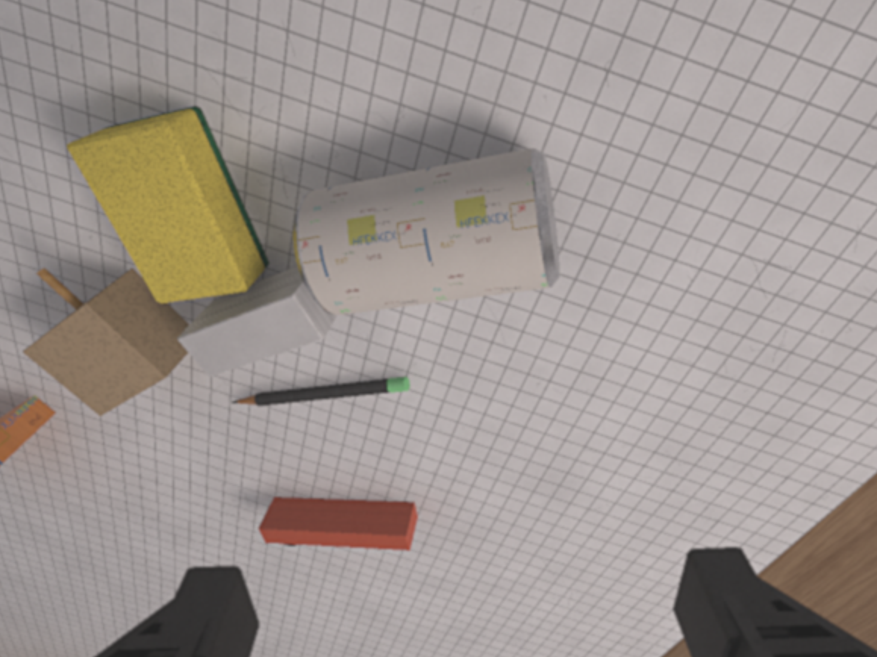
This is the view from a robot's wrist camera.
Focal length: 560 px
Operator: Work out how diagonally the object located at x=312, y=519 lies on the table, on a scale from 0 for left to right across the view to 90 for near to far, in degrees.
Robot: 8°
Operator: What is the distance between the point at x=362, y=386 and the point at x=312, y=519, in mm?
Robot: 144 mm
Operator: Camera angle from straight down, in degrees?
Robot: 35°
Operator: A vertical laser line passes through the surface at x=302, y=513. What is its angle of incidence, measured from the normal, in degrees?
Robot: 90°
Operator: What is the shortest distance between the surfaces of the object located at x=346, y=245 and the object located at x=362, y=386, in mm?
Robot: 78 mm
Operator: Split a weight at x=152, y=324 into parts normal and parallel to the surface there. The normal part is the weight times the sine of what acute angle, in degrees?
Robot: 0°
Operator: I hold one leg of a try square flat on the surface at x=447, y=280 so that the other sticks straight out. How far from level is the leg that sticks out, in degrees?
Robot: 72°
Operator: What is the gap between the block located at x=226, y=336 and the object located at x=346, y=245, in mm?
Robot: 14 mm
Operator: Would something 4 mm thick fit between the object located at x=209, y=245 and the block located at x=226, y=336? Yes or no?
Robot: Yes
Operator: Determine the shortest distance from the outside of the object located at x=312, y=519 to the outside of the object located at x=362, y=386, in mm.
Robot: 108 mm
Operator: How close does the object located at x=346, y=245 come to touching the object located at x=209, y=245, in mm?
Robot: 52 mm
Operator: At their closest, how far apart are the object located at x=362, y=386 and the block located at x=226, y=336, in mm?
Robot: 47 mm
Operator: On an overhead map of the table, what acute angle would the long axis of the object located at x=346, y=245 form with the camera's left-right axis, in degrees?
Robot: 14°
